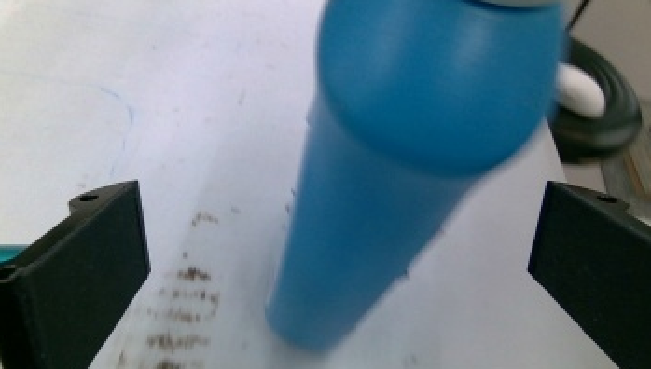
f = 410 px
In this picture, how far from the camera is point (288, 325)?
~0.180 metres
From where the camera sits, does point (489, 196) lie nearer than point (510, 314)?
no
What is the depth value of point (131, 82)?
~0.270 metres
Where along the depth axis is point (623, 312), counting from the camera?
~0.076 metres
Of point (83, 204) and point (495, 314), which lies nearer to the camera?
point (83, 204)
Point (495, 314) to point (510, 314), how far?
~0.009 metres
